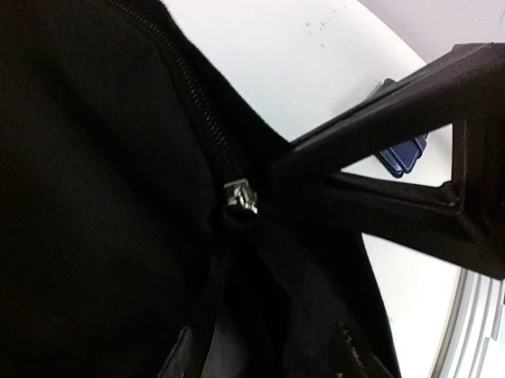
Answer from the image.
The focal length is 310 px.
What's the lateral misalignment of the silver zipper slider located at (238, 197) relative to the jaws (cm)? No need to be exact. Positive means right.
-1

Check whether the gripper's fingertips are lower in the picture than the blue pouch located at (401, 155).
yes

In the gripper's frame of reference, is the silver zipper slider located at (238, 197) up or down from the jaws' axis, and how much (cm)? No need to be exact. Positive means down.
-4

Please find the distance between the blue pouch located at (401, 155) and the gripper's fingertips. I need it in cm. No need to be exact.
24

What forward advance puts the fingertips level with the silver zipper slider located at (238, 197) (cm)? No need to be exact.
2

